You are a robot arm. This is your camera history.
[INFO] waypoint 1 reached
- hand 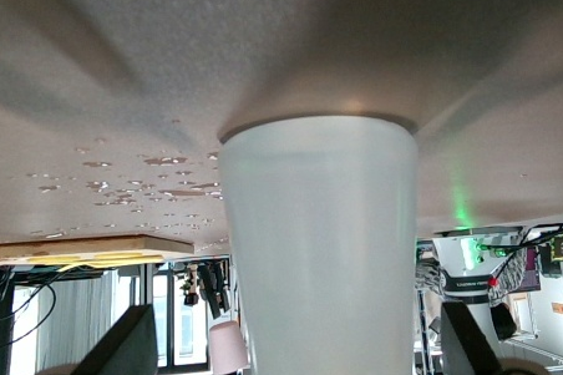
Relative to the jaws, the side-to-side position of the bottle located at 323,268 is 0.8 cm right.
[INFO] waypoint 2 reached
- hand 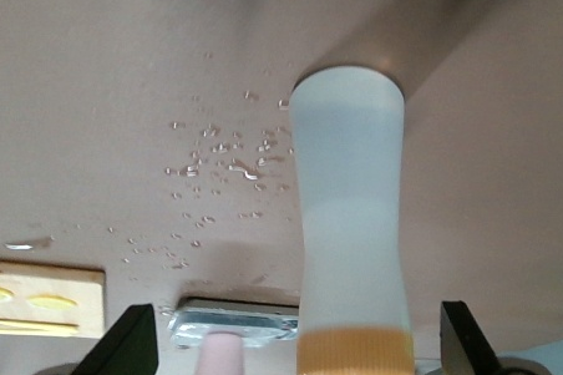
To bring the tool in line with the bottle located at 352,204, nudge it right.
